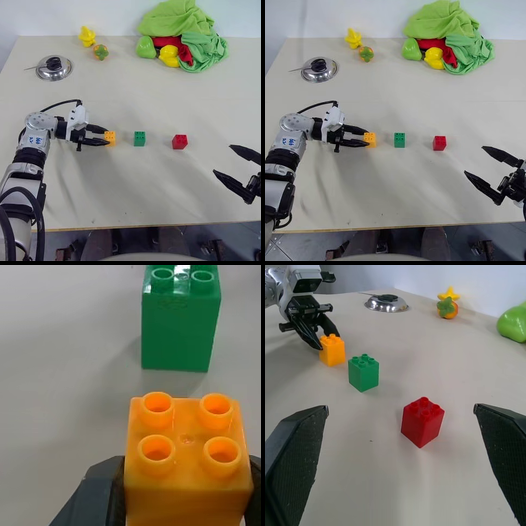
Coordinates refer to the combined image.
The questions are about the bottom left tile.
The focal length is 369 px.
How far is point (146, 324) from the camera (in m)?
0.160
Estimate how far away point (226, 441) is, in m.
0.090
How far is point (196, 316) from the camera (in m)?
0.157
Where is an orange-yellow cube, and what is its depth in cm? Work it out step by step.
Pixel: (186, 473)
Opposite edges: (125, 473), (251, 477)
Apparent size = √((251 - 125)² + (477 - 473)²) = 126 px
Actual size ≈ 3.0 cm
Distance from the camera = focal length · actual size / apparent size = 369 · 3.0 / 126 = 8.8 cm
